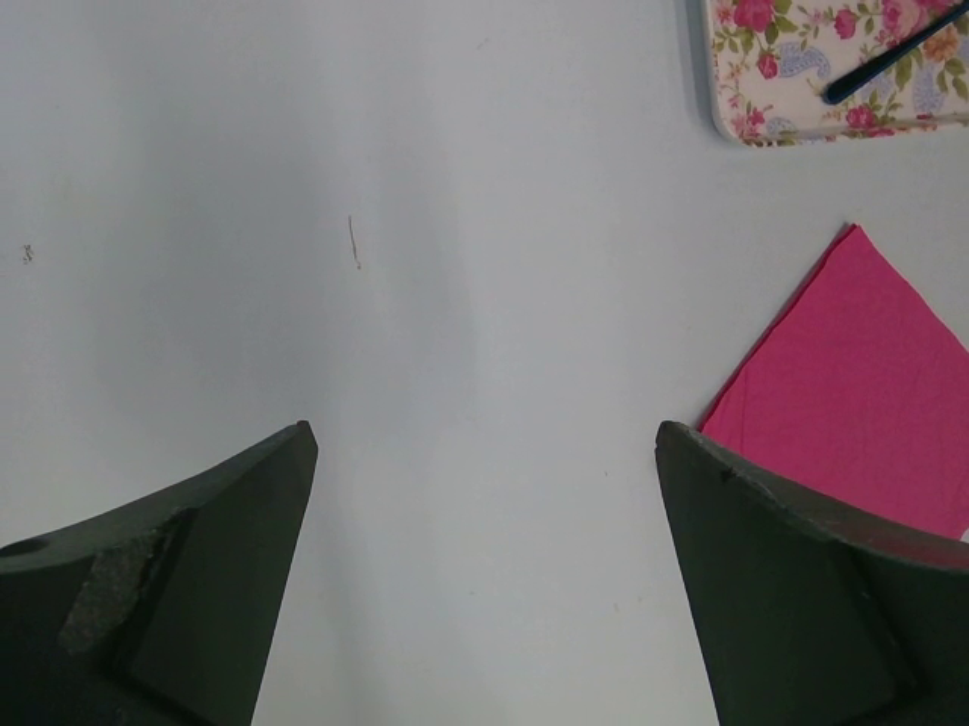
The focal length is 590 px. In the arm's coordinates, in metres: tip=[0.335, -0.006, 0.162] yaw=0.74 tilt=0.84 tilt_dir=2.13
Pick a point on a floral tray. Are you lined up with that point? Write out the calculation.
Floral tray: at (778, 52)
Spot straight below the gripper: (425, 385)
Error right in the image ≈ 0.195 m
Error up in the image ≈ 0.179 m
Image right, in the arm's axes = (cos(yaw), sin(yaw)) = (cos(0.74), sin(0.74)) = (0.738, 0.674)
Image up, in the arm's axes = (-sin(yaw), cos(yaw)) = (-0.674, 0.738)
Move = error right × image right + error up × image up = 0.195 × (0.738, 0.674) + 0.179 × (-0.674, 0.738) = (0.023, 0.264) m
Target = tip + move = (0.335, -0.006) + (0.023, 0.264) = (0.358, 0.258) m
Distance to move = √(0.023² + 0.264²) = 0.265 m
Lined up (within 0.02 m)? 0.265 ≥ 0.02, so no
